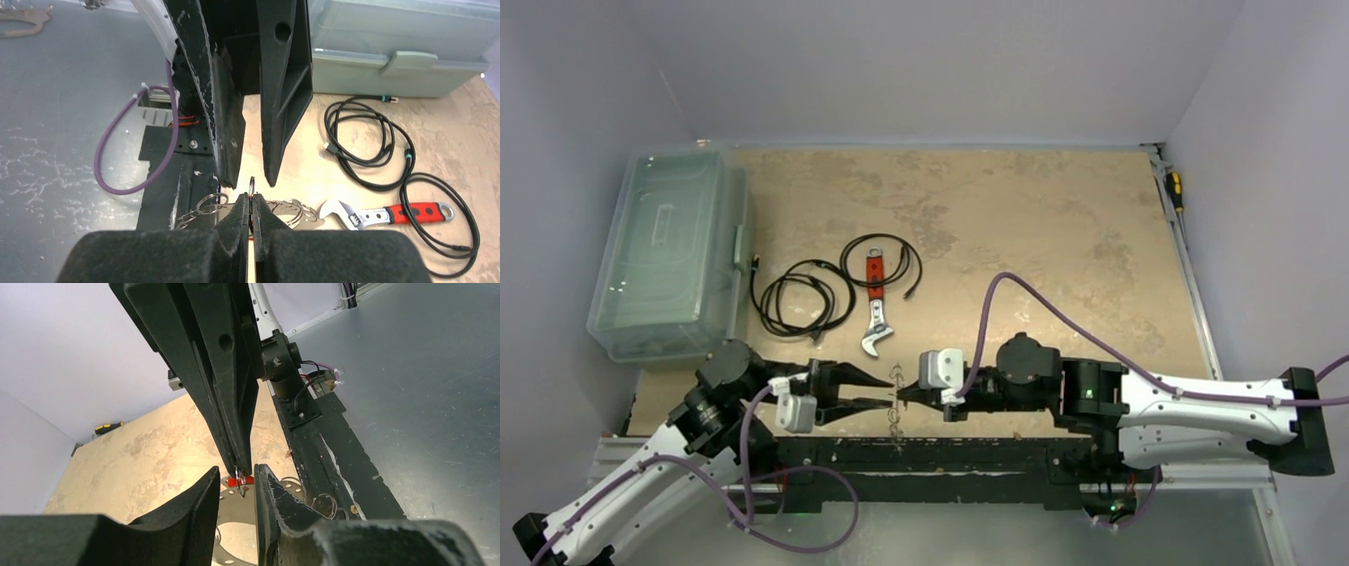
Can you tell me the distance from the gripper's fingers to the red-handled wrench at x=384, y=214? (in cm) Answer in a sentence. I'd put it at 35 cm.
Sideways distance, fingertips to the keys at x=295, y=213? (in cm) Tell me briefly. From here, 6 cm to the right.
